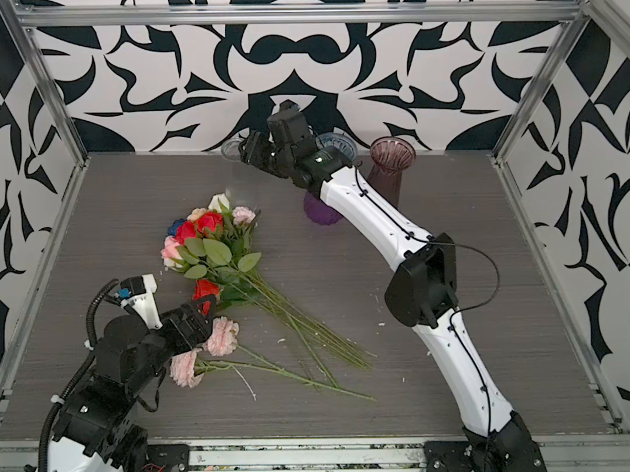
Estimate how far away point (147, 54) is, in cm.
103.6
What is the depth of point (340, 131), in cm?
124.2
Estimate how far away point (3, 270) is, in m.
0.947
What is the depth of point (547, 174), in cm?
110.3
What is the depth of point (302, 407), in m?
0.826
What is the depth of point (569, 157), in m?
1.010
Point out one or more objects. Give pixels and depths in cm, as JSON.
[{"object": "red rose stem", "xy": [204, 288], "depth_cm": 92.8}, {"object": "pink peony flower stem", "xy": [222, 348], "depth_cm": 86.3}, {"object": "clear glass vase", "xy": [230, 150], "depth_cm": 93.4}, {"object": "mixed artificial flower bouquet", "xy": [256, 327], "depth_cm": 91.8}]
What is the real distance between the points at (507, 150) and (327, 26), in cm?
64.9
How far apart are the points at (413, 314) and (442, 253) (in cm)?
9.7
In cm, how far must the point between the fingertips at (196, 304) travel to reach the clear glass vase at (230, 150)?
32.5
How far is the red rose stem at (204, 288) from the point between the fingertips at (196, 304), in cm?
12.8
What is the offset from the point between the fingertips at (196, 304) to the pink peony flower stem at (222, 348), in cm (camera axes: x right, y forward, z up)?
4.1, 6.2, -10.0
